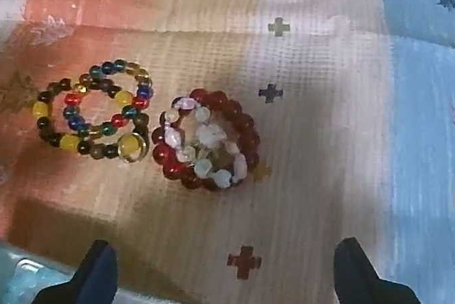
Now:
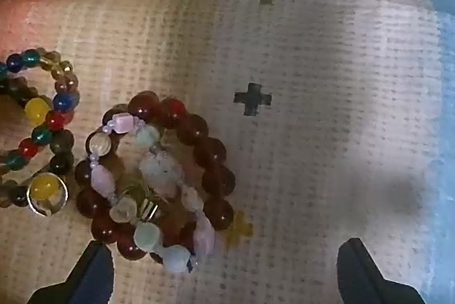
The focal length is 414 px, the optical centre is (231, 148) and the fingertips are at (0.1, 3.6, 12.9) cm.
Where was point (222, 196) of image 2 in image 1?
[252, 148]
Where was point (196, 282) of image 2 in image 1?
[233, 203]
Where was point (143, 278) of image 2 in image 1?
[197, 203]
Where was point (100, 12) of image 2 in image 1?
[168, 39]
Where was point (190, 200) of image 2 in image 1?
[231, 148]
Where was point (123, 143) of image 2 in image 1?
[185, 119]
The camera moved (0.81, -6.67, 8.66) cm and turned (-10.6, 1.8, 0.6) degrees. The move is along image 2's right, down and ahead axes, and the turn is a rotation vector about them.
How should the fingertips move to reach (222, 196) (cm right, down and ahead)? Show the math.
Match in image 1: (252, 148)
Lens distortion: small
Without the rotation = (252, 148) rotated by (10.6, -1.8, -0.6) degrees = (239, 70)
Shift in y = 70 − 196 = -126 px
Pixels from centre = 70 − 148 = -78 px
Depth = (focal length × move down − pixels from centre × move ahead) ÷ shift = (414 × (-6.67) − (-78) × 8.66) ÷ (-126) = (-2761.38 − (-675.48)) ÷ (-126) = -2085.9 ÷ (-126) = 16.6 cm
Right of the camera = (x − centre x) × depth ÷ focal length = (222 − 231) × 16.6 ÷ 414 = -0.4 cm
Down from the camera = (y − centre y) × depth ÷ focal length = (196 − 148) × 16.6 ÷ 414 = 1.9 cm
Offset = (right, down, depth) − fingertips = (-0.4, 1.9, 16.6) − (0.1, 3.6, 12.9) = (-0.5, -1.7, 3.7) cm
Between the fingers? no
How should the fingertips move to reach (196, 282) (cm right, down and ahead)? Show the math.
Match in image 1: (233, 203)
Lens distortion: small
Without the rotation = (233, 203) rotated by (10.6, -1.8, -0.6) degrees = (220, 126)
Shift in y = 126 − 282 = -156 px
Pixels from centre = 126 − 148 = -22 px
Depth = (focal length × move down − pixels from centre × move ahead) ÷ shift = (414 × (-6.67) − (-22) × 8.66) ÷ (-156) = (-2761.38 − (-190.52)) ÷ (-156) = -2570.86 ÷ (-156) = 16.5 cm
Right of the camera ≈ -1.5 cm
Down from the camera ≈ 5.5 cm
Offset = (right, down, depth) − fingertips = (-1.5, 5.5, 16.5) − (0.1, 3.6, 12.9) = (-1.6, 1.9, 3.6) cm
Between the fingers? no
